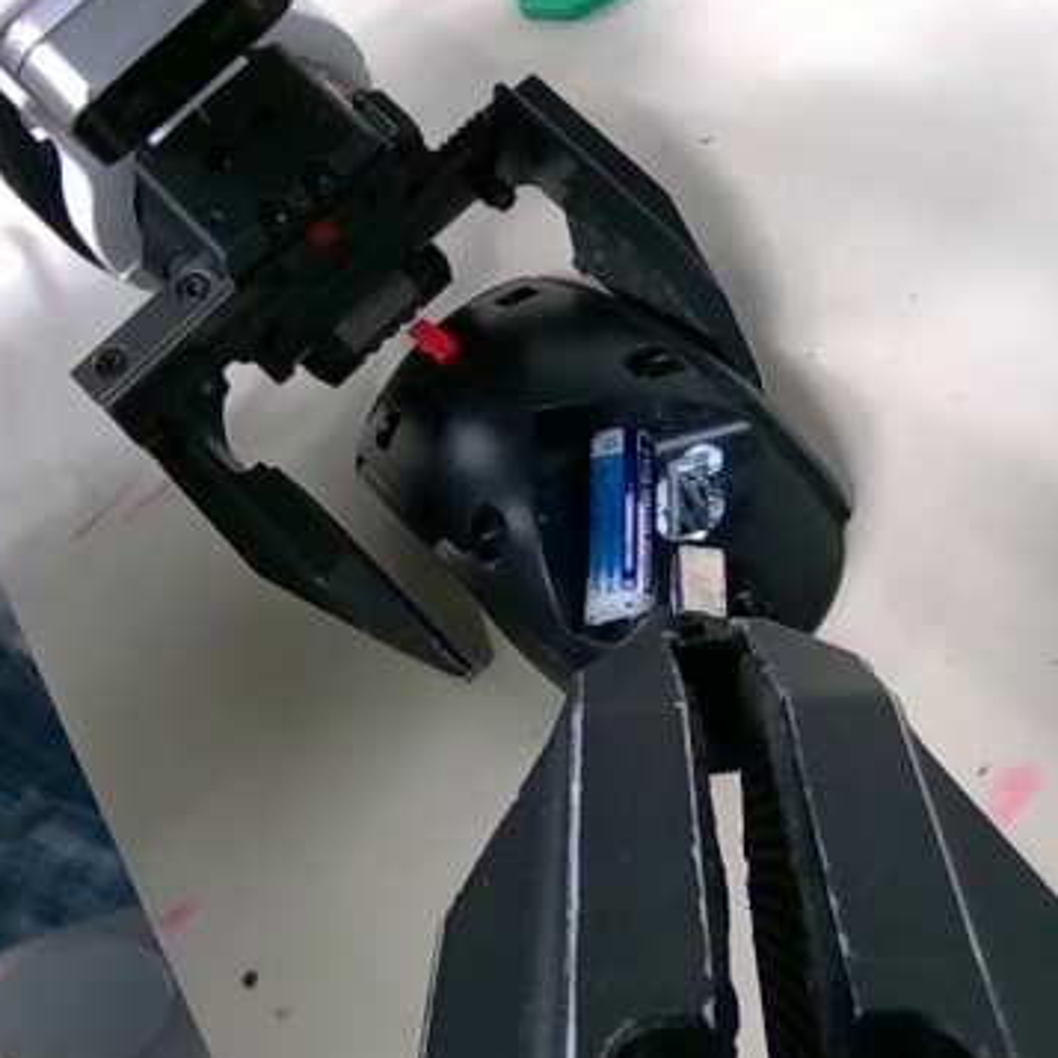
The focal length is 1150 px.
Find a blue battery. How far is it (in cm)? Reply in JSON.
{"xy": [620, 594], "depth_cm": 18.5}
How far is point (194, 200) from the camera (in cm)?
19.6
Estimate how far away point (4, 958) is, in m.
0.38
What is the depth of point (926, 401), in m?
0.20
